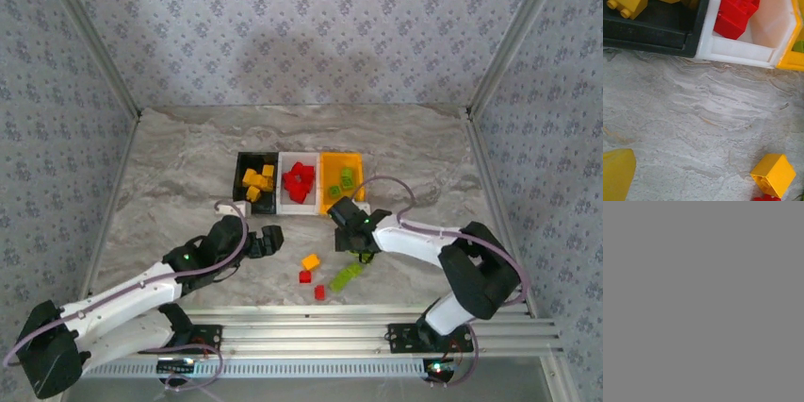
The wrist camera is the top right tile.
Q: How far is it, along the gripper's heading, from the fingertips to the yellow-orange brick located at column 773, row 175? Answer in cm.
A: 7.7
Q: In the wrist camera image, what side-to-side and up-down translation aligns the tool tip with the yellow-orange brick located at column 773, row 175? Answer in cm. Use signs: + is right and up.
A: [5.9, -10.5]
